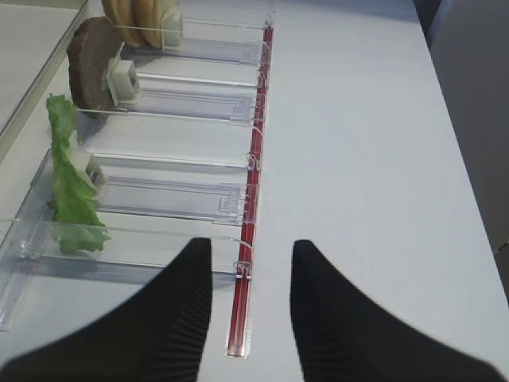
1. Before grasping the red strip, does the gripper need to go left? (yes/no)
Yes.
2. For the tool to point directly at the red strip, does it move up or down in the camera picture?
down
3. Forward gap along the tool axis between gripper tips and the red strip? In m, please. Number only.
0.130
